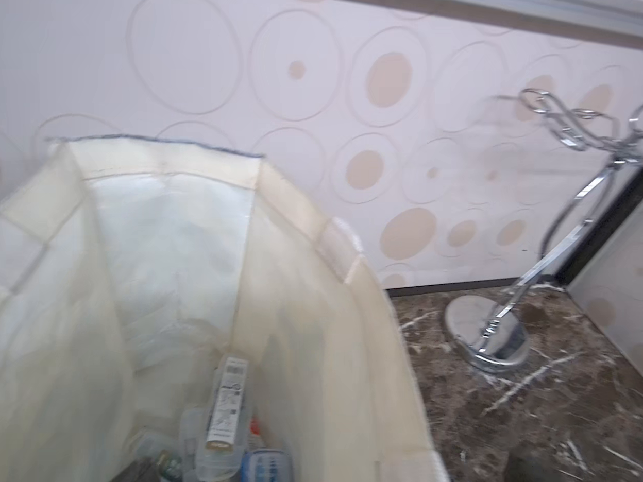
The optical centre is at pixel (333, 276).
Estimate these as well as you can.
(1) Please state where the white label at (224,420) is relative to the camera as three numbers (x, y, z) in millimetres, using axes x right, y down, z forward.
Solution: (-106, 130, 342)
